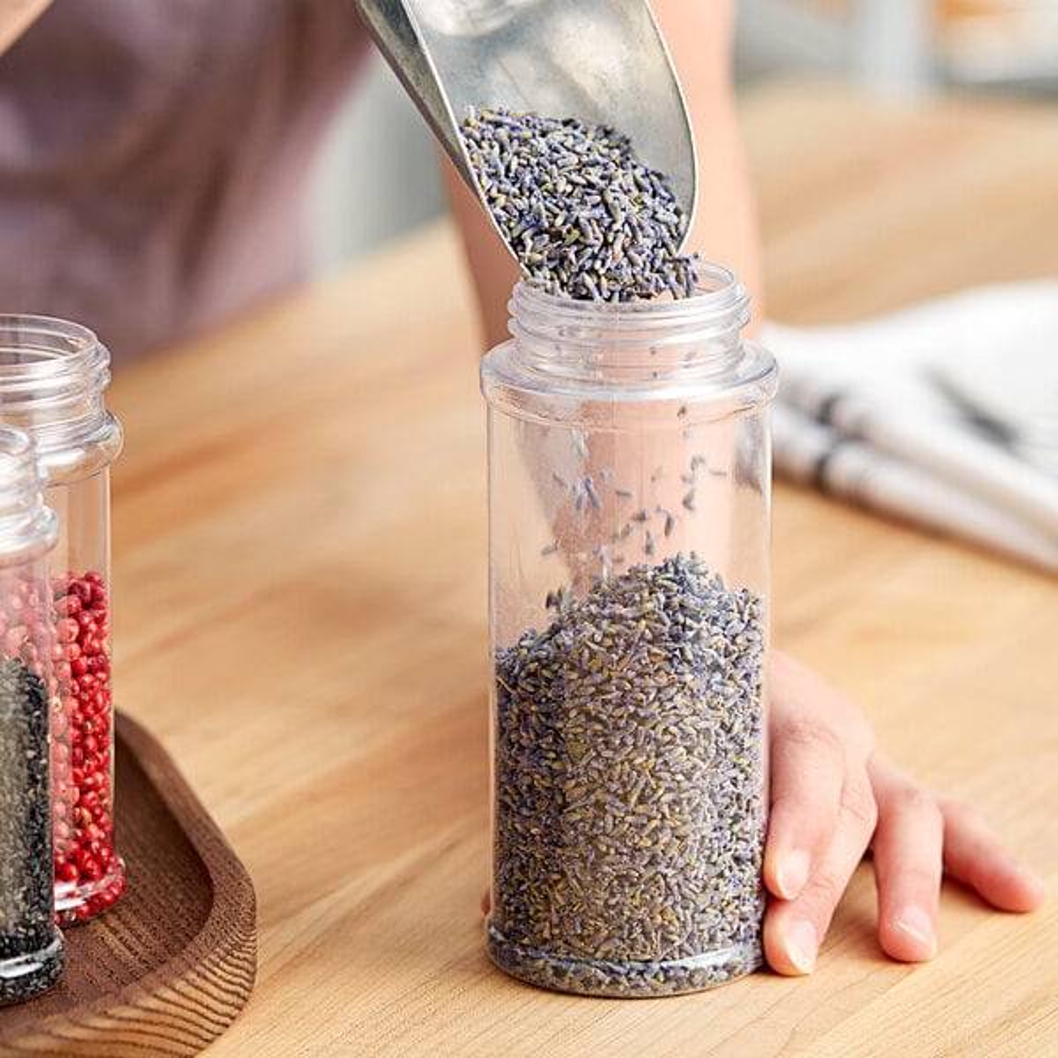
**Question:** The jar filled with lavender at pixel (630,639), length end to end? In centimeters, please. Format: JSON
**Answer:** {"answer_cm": 13.8}

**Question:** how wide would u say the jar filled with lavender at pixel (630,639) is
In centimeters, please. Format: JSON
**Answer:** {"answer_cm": 5.1}

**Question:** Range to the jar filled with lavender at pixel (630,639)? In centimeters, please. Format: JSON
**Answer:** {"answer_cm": 60.4}

